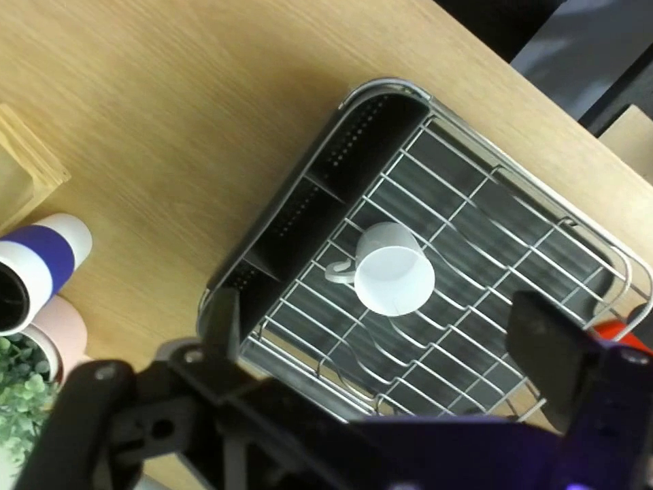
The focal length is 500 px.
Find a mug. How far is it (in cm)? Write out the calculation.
Location: (394, 279)
Opposite edges: (359, 300), (418, 245)
Size in the image = √((418 − 359)² + (300 − 245)²) = 81 px
Actual size ≈ 7.7 cm
Distance from the camera = focal length × actual size / size in the image = 500 × 7.7 / 81 = 47.5 cm
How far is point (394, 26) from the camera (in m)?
0.510
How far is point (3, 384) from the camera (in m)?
0.507
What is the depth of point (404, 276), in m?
0.476
